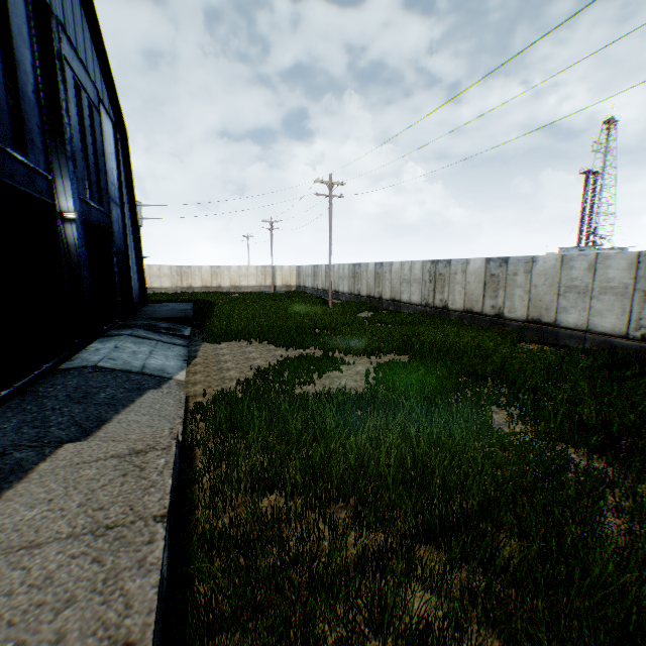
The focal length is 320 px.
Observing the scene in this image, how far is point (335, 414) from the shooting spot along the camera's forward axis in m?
6.81

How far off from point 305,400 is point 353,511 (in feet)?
9.02

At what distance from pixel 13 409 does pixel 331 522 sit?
615 centimetres

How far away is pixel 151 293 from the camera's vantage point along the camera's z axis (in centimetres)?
4134

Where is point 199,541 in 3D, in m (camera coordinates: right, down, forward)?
(-1.33, 2.36, 3.49)

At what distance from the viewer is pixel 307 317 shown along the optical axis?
18609 mm

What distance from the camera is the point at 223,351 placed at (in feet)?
41.9

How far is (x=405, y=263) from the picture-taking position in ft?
74.0

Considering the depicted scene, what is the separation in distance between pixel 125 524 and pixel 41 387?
564cm

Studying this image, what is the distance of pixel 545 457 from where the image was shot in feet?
18.3

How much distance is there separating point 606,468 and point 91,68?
2231cm

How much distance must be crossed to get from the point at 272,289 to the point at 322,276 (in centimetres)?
880

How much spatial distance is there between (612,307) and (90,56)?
23.7 metres

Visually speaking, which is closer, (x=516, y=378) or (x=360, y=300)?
(x=516, y=378)

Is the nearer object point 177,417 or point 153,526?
point 153,526

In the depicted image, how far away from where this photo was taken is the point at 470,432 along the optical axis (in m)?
6.16

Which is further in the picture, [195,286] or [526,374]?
[195,286]

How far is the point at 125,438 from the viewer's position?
488cm

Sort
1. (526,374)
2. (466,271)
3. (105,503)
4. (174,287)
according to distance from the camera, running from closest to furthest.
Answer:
(105,503), (526,374), (466,271), (174,287)

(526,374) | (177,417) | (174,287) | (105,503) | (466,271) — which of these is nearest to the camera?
(105,503)

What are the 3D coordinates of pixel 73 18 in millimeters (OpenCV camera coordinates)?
(-9608, -11704, 12422)

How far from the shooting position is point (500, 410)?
7445mm

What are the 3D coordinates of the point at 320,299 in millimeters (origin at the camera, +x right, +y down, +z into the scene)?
(-245, -2301, 31328)
